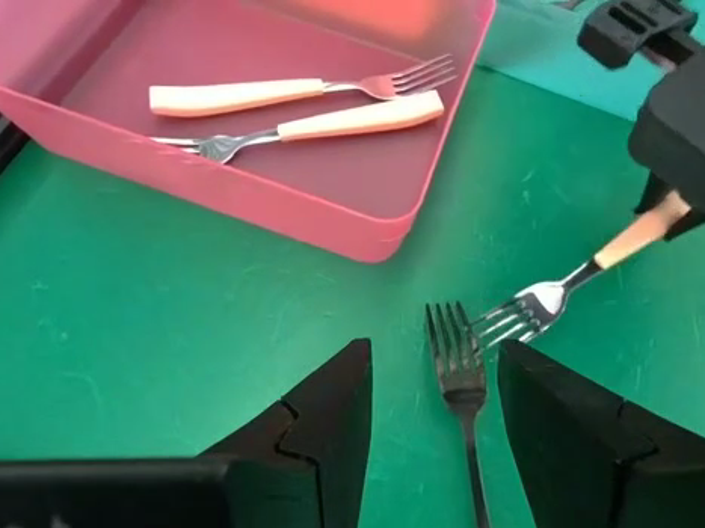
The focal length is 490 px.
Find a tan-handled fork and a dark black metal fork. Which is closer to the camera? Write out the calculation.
Tan-handled fork: at (207, 100), depth ≈ 31.1 cm
Dark black metal fork: at (458, 361), depth ≈ 26.8 cm
Depths: 26.8 < 31.1
Answer: dark black metal fork
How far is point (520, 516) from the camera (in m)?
0.246
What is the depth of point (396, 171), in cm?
31.8
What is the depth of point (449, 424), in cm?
26.1
